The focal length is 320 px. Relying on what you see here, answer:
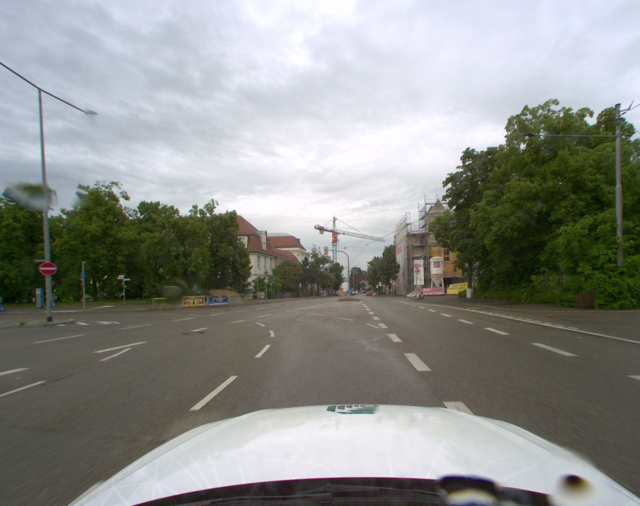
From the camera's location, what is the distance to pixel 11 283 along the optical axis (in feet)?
112

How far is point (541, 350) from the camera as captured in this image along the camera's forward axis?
654 centimetres

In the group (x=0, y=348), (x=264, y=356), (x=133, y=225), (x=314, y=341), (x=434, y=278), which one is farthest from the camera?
(x=434, y=278)

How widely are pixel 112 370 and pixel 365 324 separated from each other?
837cm

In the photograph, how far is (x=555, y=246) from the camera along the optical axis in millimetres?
19354

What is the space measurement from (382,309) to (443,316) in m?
5.36

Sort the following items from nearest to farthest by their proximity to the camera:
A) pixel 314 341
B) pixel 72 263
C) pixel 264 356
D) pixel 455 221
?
pixel 264 356 → pixel 314 341 → pixel 455 221 → pixel 72 263

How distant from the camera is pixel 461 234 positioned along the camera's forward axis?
28657 mm

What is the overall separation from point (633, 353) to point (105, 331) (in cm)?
1574

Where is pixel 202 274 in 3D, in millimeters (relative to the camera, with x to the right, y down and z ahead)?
(-12715, 2459, 36404)

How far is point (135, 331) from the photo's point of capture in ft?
39.9

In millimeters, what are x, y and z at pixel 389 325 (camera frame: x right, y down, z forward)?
(2722, 2744, 11869)

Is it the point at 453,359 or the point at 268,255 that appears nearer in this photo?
the point at 453,359

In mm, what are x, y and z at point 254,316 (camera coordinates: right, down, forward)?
(-3345, 3321, 16701)

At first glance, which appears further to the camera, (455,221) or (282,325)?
(455,221)

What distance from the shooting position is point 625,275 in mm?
15082

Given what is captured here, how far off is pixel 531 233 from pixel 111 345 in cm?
2433

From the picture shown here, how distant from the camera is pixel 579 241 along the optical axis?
1640 centimetres

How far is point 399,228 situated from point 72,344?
6176 cm

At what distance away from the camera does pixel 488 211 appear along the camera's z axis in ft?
75.4

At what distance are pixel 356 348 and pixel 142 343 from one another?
6.33 m

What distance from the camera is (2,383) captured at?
5.64m

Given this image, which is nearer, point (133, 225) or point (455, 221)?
point (455, 221)
